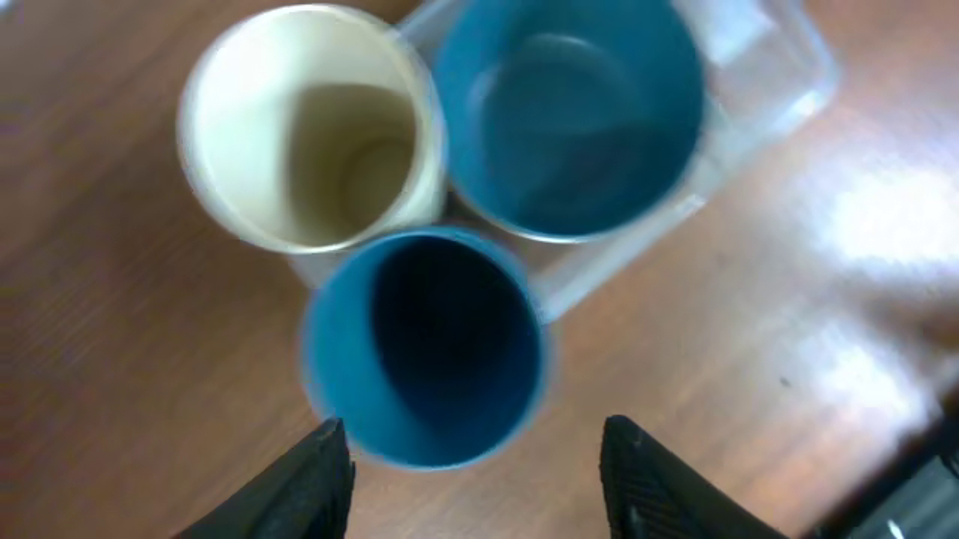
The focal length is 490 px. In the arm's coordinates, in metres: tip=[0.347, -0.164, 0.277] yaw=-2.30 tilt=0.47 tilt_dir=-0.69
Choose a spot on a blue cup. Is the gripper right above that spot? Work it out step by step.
Blue cup: at (571, 81)
Spot straight below the gripper: (487, 318)
Offset right in the picture: about 0.058 m
Offset up in the picture: about 0.172 m
Picture right, in the arm's axes = (cos(yaw), sin(yaw)) = (cos(-2.30), sin(-2.30)) = (-0.666, -0.746)
Picture up, in the arm's axes = (-sin(yaw), cos(yaw)) = (0.746, -0.666)
Move = offset right * picture right + offset up * picture up = 0.058 * (-0.666, -0.746) + 0.172 * (0.746, -0.666) = (0.090, -0.158) m
Goal = tip + move = (0.347, -0.164) + (0.090, -0.158) = (0.437, -0.322) m
Distance to move = sqrt(0.090^2 + (-0.158)^2) = 0.182 m
Lined up (within 0.02 m)? 0.182 >= 0.02, so no
